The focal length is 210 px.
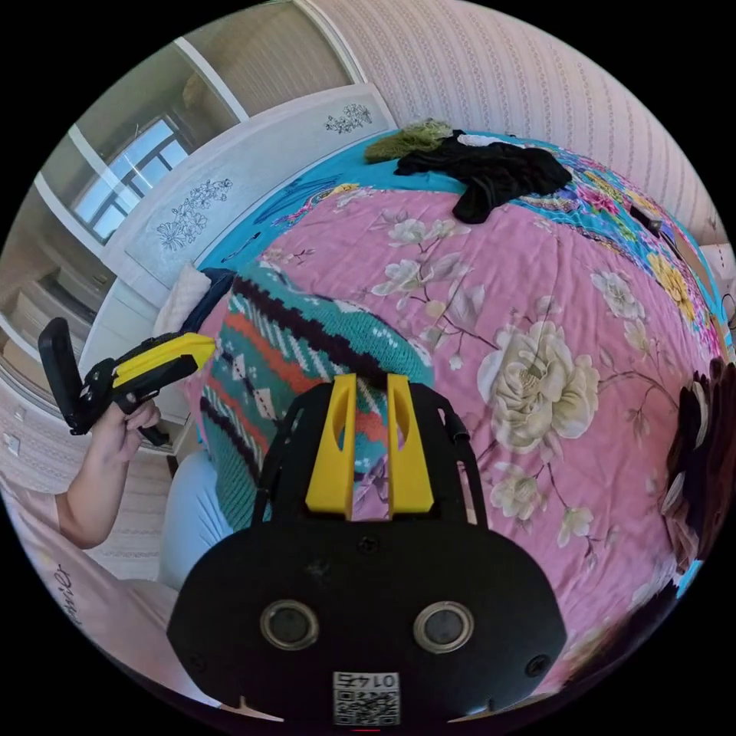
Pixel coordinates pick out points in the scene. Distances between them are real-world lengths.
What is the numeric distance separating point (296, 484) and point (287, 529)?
0.018 metres

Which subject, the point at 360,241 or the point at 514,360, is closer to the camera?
the point at 514,360

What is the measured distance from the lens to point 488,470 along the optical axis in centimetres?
19.9

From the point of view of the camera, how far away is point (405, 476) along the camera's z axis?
0.219 ft

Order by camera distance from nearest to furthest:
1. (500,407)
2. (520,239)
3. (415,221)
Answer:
(500,407), (520,239), (415,221)

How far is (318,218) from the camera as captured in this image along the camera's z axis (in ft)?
1.667

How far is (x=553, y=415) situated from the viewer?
0.626ft

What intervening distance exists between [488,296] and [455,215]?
8.57 inches

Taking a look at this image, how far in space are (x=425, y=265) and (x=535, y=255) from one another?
0.192 meters

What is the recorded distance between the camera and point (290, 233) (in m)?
0.531

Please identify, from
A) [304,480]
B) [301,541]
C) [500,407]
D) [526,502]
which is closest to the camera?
[301,541]

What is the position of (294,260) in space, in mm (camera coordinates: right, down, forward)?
(-174, -267, 439)

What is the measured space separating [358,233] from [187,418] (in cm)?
155.1

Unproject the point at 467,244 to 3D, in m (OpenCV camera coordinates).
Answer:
(0.167, -0.227, 0.309)

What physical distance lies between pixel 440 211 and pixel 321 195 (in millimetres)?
513

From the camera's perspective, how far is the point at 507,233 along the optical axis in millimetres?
289

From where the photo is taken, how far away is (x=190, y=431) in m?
1.143

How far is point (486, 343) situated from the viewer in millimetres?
253

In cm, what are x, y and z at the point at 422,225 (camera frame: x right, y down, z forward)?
(10.2, -29.6, 35.7)

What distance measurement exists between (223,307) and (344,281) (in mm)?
365

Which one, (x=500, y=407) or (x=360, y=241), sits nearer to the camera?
(x=500, y=407)

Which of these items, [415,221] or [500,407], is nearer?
[500,407]

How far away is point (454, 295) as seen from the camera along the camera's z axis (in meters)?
0.286
